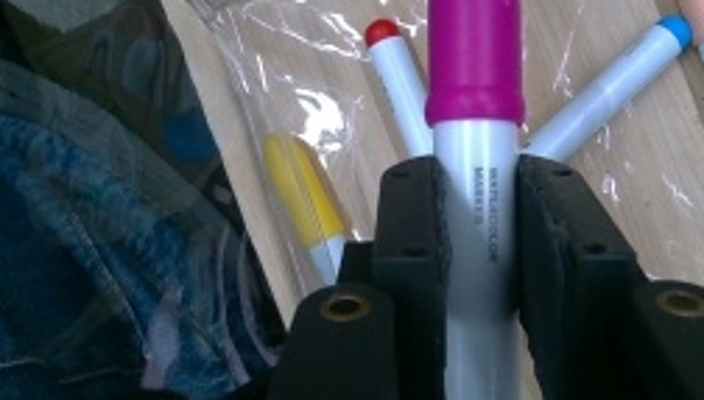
I need to know if the spot at pixel 353,102 is closer than 300 millimetres to the camera.
=> yes
distance camera the spot at pixel 277,104
Use mm.
=> 253
How much distance separates the camera from the spot at pixel 588,4 (mm)?
=> 227
So how far away from us is the spot at pixel 269,23 in this picture (mm)?
=> 254
What's the distance from my viewpoint to the spot at pixel 18,250 (mm)?
=> 274
I'm checking: the spot at pixel 350,107 further than 100 millimetres from the camera?
=> yes
I'd like the distance from the camera to the spot at pixel 395,158. Use mm.
=> 244
What is the direct line distance between the spot at pixel 18,250 and the spot at pixel 353,102 (mm)?
=> 155
